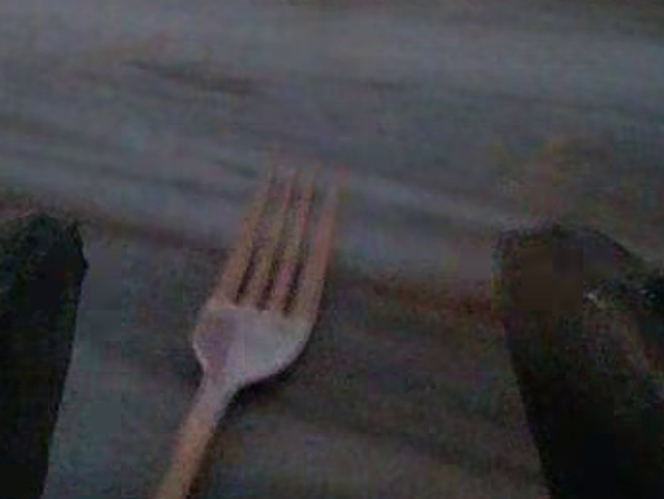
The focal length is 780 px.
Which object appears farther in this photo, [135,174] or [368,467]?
[135,174]

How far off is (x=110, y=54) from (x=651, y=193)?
0.509ft

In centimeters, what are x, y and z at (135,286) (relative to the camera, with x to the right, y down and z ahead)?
(-4.1, 0.8, 16.0)

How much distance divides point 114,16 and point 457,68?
4.47 inches

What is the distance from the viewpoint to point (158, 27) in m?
0.243

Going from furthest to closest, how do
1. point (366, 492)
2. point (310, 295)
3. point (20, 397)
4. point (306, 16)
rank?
point (306, 16), point (310, 295), point (366, 492), point (20, 397)

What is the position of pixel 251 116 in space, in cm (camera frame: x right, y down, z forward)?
(-2.2, -3.6, 20.8)

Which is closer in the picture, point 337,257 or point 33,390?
point 33,390

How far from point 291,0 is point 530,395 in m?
0.194

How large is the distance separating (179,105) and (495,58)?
0.094 metres

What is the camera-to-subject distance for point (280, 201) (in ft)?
0.595

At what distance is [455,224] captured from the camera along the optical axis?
0.585 feet

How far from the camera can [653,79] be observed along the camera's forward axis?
0.736 ft

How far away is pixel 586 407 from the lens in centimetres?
8.1

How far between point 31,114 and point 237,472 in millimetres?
126

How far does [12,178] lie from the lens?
0.184 metres

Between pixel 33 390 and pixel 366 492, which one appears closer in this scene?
pixel 33 390

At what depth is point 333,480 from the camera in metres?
0.130

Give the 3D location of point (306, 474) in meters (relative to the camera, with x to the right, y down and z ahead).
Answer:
(-0.005, 0.037, 0.131)

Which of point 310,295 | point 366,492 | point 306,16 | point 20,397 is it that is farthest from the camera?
point 306,16

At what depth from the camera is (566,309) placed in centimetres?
8.6

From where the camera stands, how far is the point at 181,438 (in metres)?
0.134

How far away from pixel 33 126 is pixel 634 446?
17.5cm
